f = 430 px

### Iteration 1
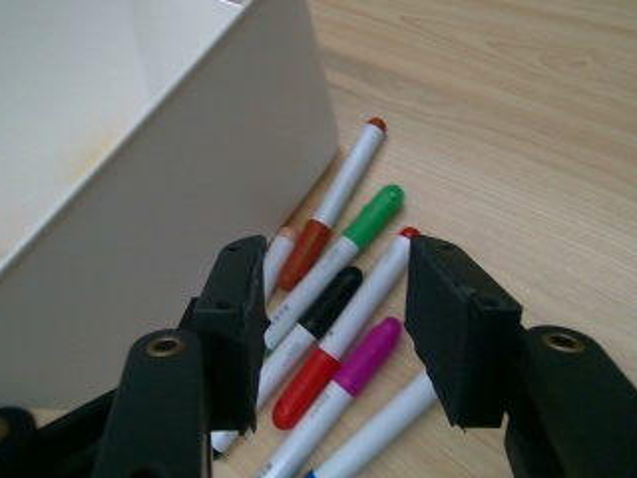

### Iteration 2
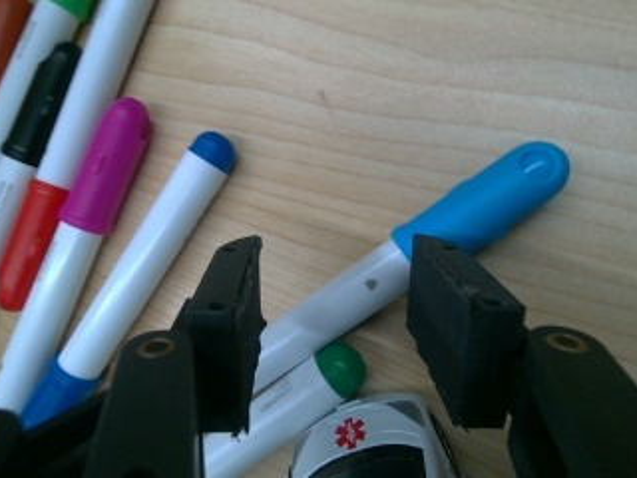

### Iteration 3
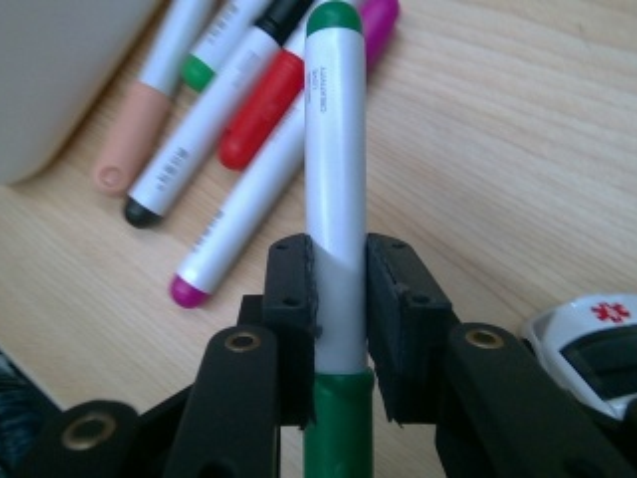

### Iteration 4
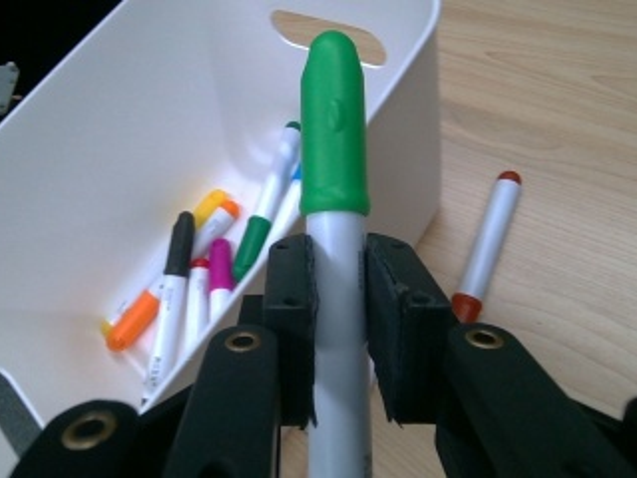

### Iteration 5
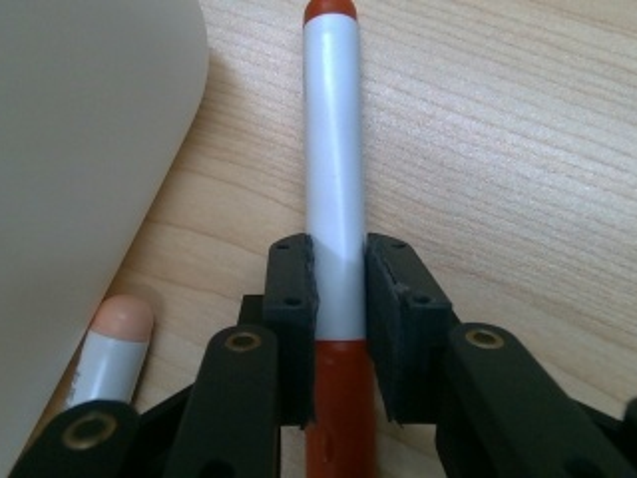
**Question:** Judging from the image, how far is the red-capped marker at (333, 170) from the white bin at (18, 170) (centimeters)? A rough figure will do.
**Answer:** Estimated: 6 centimeters.

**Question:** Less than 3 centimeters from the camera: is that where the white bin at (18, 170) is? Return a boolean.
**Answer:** false

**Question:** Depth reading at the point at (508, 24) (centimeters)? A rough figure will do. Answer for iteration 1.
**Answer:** About 33 centimeters.

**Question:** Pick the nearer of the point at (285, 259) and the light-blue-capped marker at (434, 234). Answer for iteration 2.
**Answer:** The light-blue-capped marker at (434, 234) is the nearer one.

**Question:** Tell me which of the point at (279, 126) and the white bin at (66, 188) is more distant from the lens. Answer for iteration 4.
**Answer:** The point at (279, 126).

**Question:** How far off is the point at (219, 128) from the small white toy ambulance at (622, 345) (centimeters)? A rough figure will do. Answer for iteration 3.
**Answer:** Around 14 centimeters.

